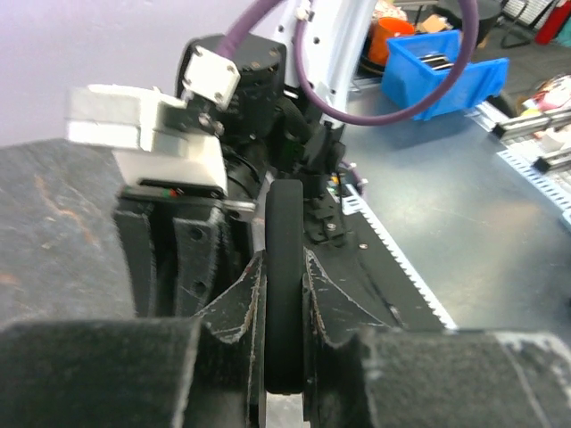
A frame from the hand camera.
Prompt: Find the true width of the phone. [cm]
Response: roughly 1.1 cm

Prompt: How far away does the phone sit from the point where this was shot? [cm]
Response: roughly 11.8 cm

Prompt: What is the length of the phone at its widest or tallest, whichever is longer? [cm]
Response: roughly 6.8 cm

